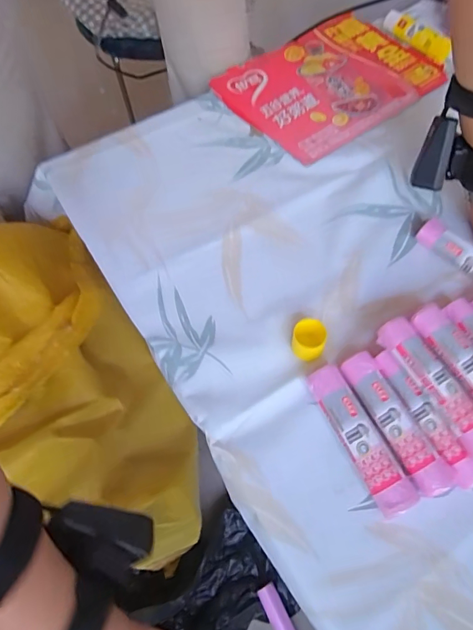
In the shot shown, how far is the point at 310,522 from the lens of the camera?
12.47 inches

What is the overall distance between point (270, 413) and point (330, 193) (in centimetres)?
26.3

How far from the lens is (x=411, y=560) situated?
303mm

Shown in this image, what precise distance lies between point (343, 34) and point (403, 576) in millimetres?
680

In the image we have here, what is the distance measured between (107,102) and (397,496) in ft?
4.73

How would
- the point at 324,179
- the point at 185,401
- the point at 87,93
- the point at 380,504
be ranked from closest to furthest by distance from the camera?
the point at 380,504, the point at 185,401, the point at 324,179, the point at 87,93

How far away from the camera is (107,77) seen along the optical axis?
1.33 meters

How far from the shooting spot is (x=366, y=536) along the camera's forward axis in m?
0.31

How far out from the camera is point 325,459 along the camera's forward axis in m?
0.34

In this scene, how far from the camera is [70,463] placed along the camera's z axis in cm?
40.9

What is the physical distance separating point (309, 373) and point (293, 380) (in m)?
0.01

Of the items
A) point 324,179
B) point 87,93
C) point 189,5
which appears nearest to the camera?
point 324,179

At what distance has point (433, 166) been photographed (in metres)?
0.40

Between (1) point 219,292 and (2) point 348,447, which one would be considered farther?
(1) point 219,292

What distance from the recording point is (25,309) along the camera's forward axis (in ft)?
1.48

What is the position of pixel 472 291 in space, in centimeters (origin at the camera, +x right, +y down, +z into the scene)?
(24.0, -2.4, 41.0)

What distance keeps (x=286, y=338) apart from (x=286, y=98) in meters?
0.34

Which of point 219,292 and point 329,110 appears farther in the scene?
point 329,110

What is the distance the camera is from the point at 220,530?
0.72 meters

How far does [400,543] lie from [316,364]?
0.485 feet

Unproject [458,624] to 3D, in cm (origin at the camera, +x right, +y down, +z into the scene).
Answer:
(15.2, 21.1, 28.5)

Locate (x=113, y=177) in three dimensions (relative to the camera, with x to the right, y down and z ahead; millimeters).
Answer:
(-144, -162, 496)

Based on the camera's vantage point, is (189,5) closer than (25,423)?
No
